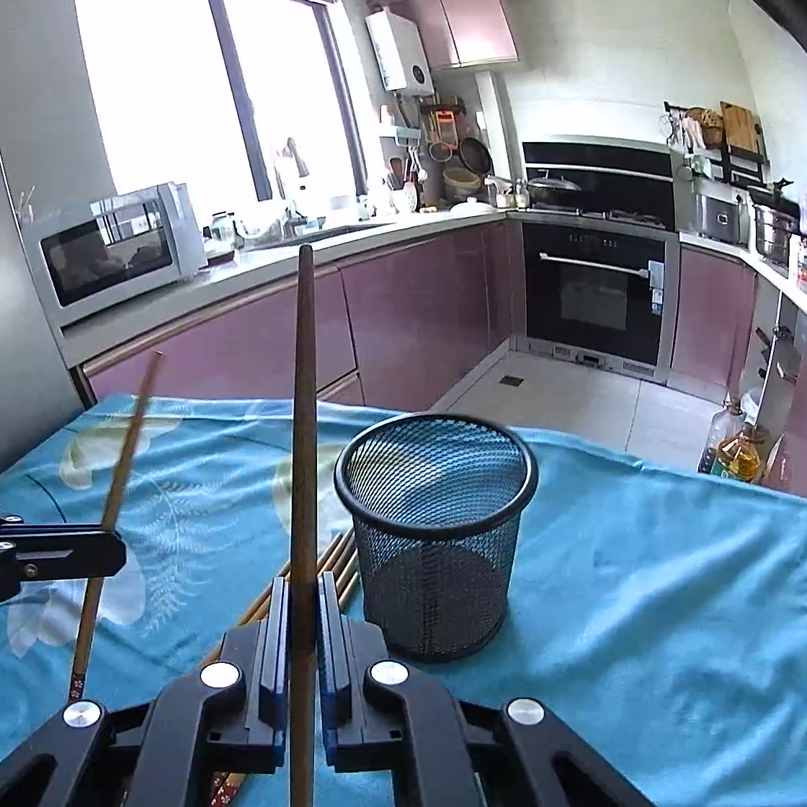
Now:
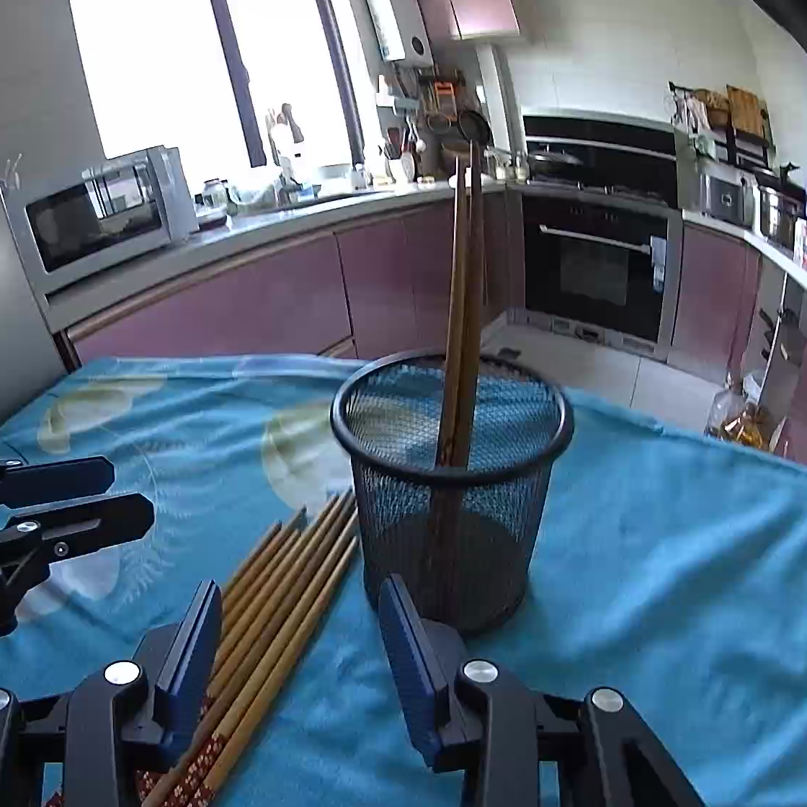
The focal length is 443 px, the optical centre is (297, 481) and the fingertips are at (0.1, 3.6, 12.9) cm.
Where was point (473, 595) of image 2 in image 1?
[455, 623]
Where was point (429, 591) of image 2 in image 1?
[416, 620]
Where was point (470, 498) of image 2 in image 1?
[449, 543]
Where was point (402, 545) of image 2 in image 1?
[394, 580]
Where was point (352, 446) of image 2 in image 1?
[350, 503]
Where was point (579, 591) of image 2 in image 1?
[554, 618]
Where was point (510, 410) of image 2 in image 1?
[486, 462]
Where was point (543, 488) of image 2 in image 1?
[514, 532]
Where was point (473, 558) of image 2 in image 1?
[454, 591]
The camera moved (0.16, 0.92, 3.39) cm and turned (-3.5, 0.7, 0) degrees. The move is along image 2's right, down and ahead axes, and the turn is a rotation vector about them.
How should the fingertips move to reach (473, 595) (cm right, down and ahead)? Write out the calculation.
In image 1: (455, 623)
Lens distortion: noticeable, but triangulation still works here
Corrected for the turn = (455, 623) rotated by (3.5, -0.7, 0) degrees = (446, 593)
Disparity in x = 446 − 473 = -27 px
Pixels from centre = 446 − 297 = 149 px
Depth = (focal length × move right − pixels from centre × move ahead) ÷ disparity = (443 × 0.16 − 149 × 3.39) ÷ (-27) = (70.88 − 505.11) ÷ (-27) = -434.23 ÷ (-27) = 16.1 cm
Right of the camera ≈ 6.9 cm
Down from the camera ≈ 4.5 cm
Offset = (right, down, depth) − fingertips = (6.9, 4.5, 16.1) − (0.1, 3.6, 12.9) = (6.8, 0.9, 3.2) cm
If I closed now, would that point be between the fingertips? no
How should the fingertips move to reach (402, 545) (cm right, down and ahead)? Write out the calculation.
In image 1: (394, 580)
Lens distortion: too large to triangulate
Estimated depth ≈ 15.9 cm
Right of the camera ≈ 3.9 cm
Down from the camera ≈ 2.4 cm
Offset = (right, down, depth) − fingertips = (3.9, 2.4, 15.9) − (0.1, 3.6, 12.9) = (3.8, -1.2, 3.0) cm
If I closed now, would that point be between the fingertips? no
